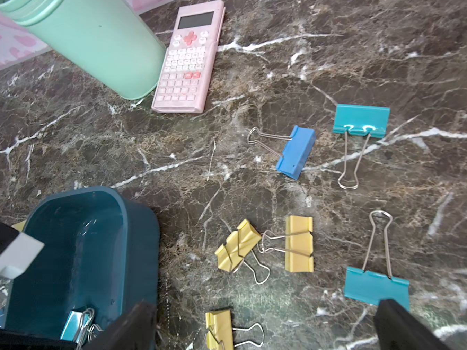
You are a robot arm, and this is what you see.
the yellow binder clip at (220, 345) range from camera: 0.227 metres
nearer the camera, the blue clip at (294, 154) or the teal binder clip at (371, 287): The teal binder clip
